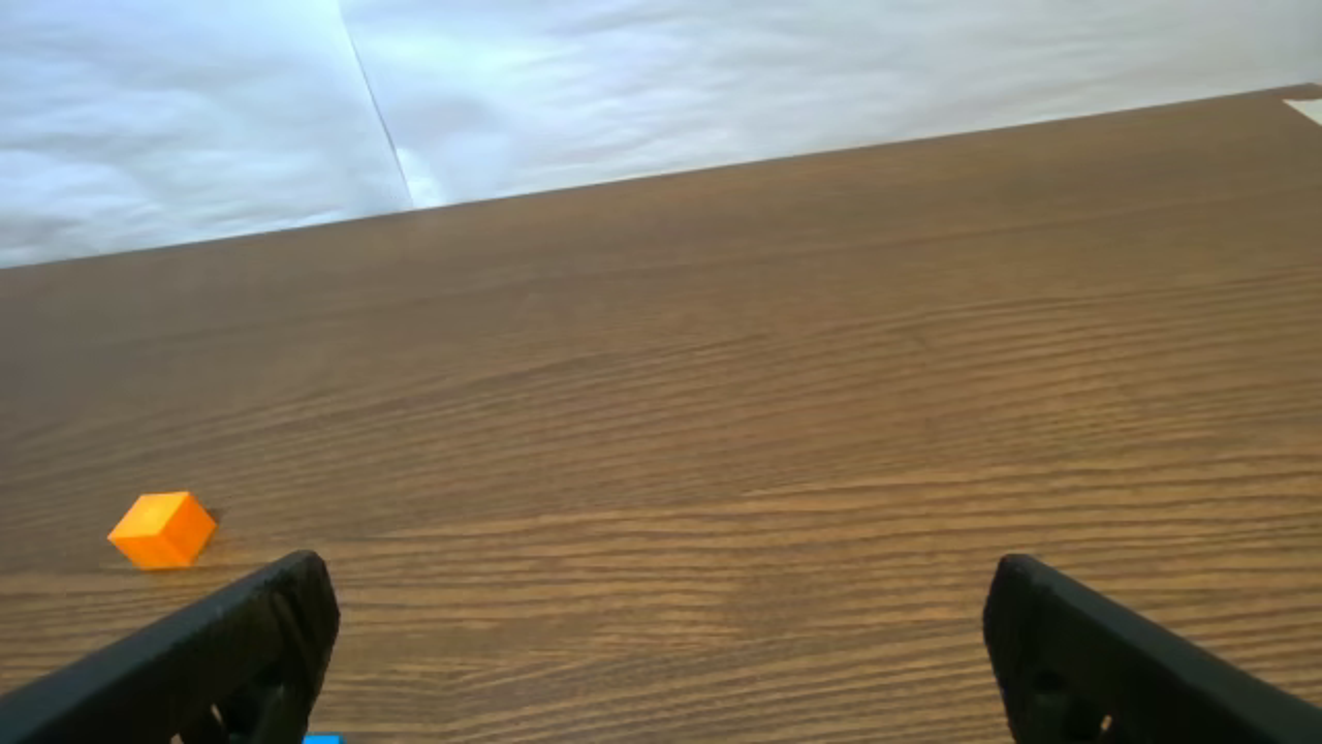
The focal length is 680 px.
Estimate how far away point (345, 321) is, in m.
0.493
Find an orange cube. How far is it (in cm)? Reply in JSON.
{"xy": [164, 525], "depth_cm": 31.7}
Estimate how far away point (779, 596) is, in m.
0.274
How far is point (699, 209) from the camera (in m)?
0.556
